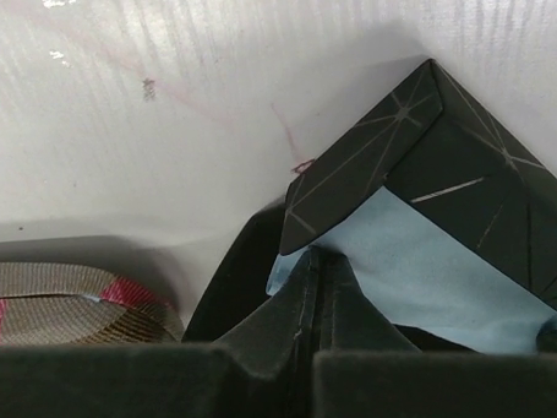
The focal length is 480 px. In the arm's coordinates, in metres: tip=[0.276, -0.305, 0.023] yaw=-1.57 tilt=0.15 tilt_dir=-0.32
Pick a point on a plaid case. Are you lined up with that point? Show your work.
Plaid case: at (5, 303)
Spot straight below the gripper: (326, 244)
Error right in the image ~ -0.090 m
Error up in the image ~ 0.004 m
Image right, in the arm's axes = (cos(yaw), sin(yaw)) = (cos(-1.57), sin(-1.57)) = (0.001, -1.000)
Image up, in the arm's axes = (-sin(yaw), cos(yaw)) = (1.000, 0.001)
Move = error right * image right + error up * image up = -0.090 * (0.001, -1.000) + 0.004 * (1.000, 0.001) = (0.004, 0.090) m
Goal = tip + move = (0.276, -0.305) + (0.004, 0.090) = (0.280, -0.215) m
Length of the move = sqrt(0.004**2 + 0.090**2) = 0.090 m
Lined up (within 0.02 m)? 0.090 >= 0.02, so no
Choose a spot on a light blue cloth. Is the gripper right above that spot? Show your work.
Light blue cloth: at (424, 281)
Spot straight below the gripper: (326, 244)
Error right in the image ~ 0.031 m
Error up in the image ~ -0.008 m
Image right, in the arm's axes = (cos(yaw), sin(yaw)) = (cos(-1.57), sin(-1.57)) = (0.001, -1.000)
Image up, in the arm's axes = (-sin(yaw), cos(yaw)) = (1.000, 0.001)
Move = error right * image right + error up * image up = 0.031 * (0.001, -1.000) + (-0.008) * (1.000, 0.001) = (-0.008, -0.031) m
Goal = tip + move = (0.276, -0.305) + (-0.008, -0.031) = (0.268, -0.336) m
Length of the move = sqrt((-0.008)**2 + (-0.031)**2) = 0.032 m
Lined up (within 0.02 m)? 0.032 >= 0.02, so no
